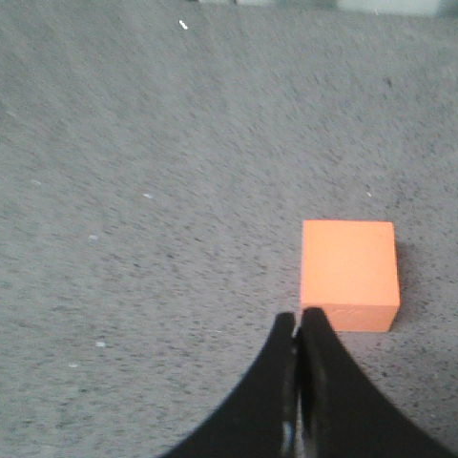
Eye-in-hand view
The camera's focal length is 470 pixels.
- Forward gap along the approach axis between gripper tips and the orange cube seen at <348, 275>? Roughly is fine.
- roughly 17 cm
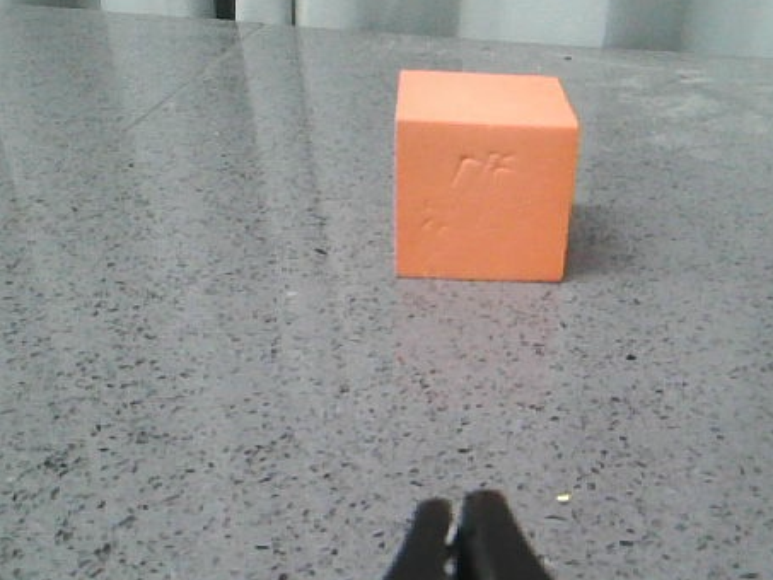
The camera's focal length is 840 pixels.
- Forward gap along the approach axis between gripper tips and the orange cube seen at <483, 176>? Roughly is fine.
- roughly 19 cm
